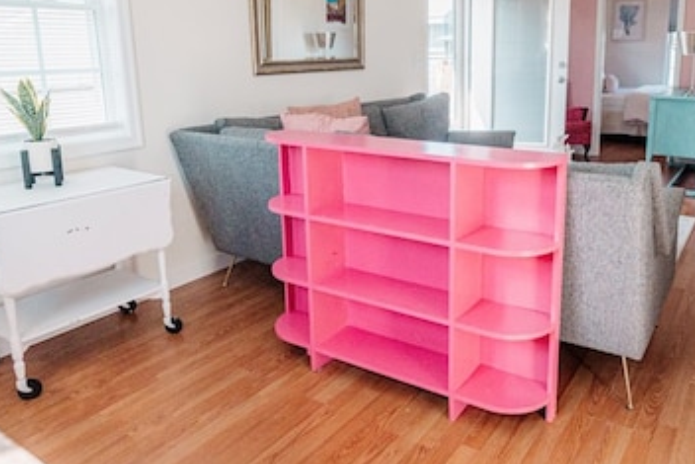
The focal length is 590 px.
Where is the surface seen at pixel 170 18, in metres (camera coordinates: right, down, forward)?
(-0.87, -1.07, 2.95)

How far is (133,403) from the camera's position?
2274mm

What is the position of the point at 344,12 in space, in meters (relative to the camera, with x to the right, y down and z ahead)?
(-0.01, -1.52, 3.94)

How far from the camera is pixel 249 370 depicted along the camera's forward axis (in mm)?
2449

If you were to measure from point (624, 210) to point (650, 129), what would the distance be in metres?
3.93

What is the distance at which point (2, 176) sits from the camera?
2.51 metres

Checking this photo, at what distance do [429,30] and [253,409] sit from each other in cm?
378

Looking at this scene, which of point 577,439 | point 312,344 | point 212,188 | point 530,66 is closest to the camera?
point 577,439

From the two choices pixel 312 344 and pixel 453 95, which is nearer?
pixel 312 344

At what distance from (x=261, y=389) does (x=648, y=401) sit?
1.40m

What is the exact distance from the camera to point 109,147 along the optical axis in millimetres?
2831

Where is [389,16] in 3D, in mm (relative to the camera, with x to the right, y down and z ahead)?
(333, -1661, 4364)

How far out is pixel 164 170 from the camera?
10.1 ft

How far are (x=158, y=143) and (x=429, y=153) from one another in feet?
5.66

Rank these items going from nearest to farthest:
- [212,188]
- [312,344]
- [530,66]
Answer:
[312,344]
[212,188]
[530,66]

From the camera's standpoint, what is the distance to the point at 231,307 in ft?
9.92

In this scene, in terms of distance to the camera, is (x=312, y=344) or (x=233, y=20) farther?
(x=233, y=20)

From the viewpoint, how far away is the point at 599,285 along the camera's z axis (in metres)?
1.89

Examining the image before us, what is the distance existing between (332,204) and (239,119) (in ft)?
4.05

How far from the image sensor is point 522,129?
5534mm

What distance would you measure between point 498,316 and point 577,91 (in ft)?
17.2

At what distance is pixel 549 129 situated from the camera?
5297 millimetres

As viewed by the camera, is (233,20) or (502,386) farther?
(233,20)
